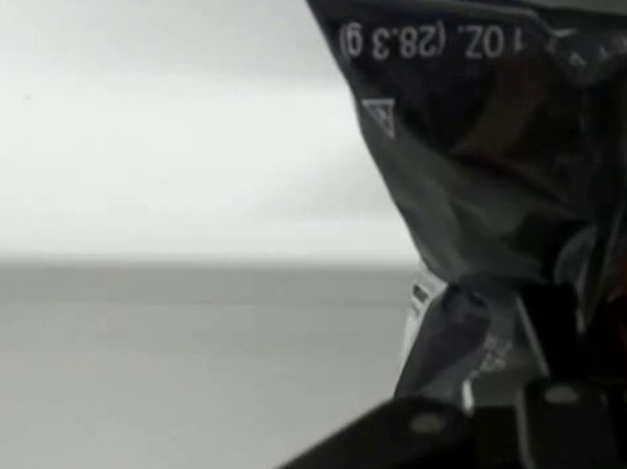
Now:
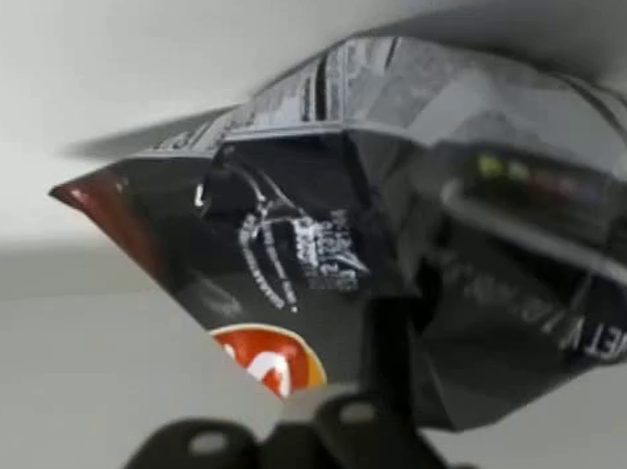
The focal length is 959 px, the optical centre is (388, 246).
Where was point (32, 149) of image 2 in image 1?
[74, 191]
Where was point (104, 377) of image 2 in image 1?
[100, 379]
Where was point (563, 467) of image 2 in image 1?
out of view
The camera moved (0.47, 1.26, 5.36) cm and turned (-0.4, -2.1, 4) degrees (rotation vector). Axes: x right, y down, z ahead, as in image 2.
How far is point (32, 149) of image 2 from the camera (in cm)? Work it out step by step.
In image 1: (74, 191)
Lens distortion: small
Corrected for the turn = (74, 191) rotated by (0.4, 2.1, -4) degrees = (109, 206)
Parallax in x = 109 - 32 = 77 px
Pixels from centre = 109 - 388 = -279 px
Depth = (focal length * move right - pixels from centre * move ahead) / parallax = (959 * 0.47 - (-279) * 5.36) / 77 = (450.73 - (-1495.44)) / 77 = 1946.17 / 77 = 25.3 cm
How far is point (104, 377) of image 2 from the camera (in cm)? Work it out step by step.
In image 1: (100, 379)
Lens distortion: small
Corrected for the turn = (100, 379) rotated by (0.4, 2.1, -4) degrees = (148, 389)
Parallax in x = 148 - 104 = 44 px
Pixels from centre = 148 - 388 = -240 px
Depth = (focal length * move right - pixels from centre * move ahead) / parallax = (959 * 0.47 - (-240) * 5.36) / 44 = (450.73 - (-1286.4)) / 44 = 1737.13 / 44 = 39.5 cm
